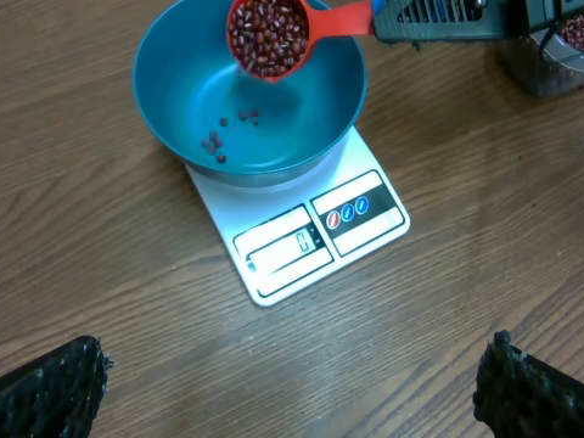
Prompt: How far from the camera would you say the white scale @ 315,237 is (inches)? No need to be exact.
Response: 13 inches.

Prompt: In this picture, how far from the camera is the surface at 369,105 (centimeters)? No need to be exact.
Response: 40 centimeters.

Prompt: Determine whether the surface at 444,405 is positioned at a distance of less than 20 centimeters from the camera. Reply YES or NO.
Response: NO.

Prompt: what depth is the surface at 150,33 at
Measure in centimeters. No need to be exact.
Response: 29 centimeters.

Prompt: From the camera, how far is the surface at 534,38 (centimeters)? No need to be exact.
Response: 36 centimeters.

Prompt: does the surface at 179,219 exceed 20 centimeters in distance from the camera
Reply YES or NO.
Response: YES.

